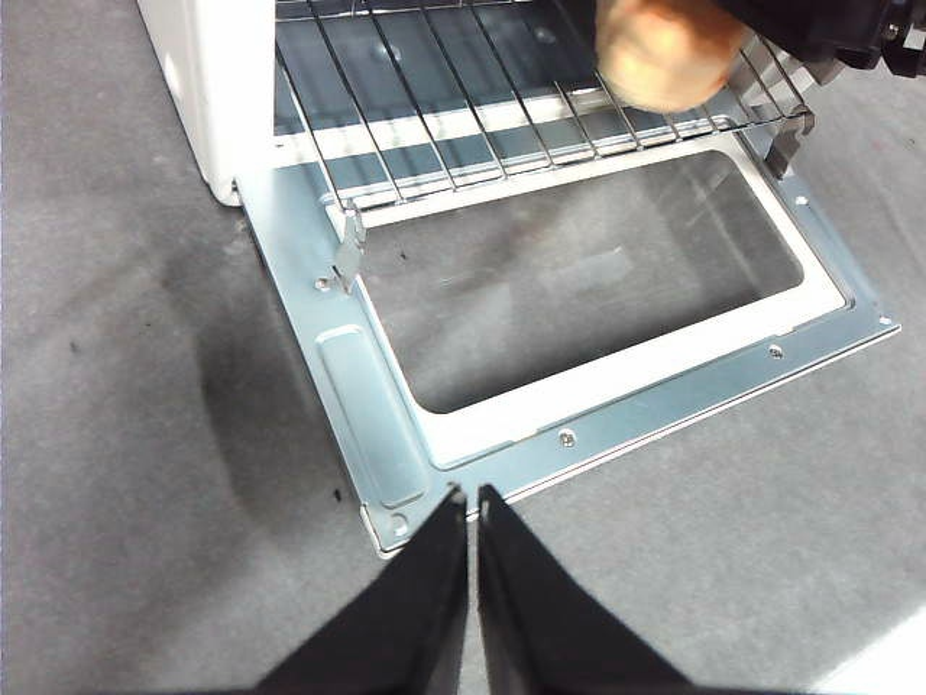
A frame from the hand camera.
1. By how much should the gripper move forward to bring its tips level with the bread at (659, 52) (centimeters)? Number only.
20.8
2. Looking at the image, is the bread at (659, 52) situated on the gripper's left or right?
right
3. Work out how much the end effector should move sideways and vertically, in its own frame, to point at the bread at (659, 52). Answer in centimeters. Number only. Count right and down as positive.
8.3, -9.2
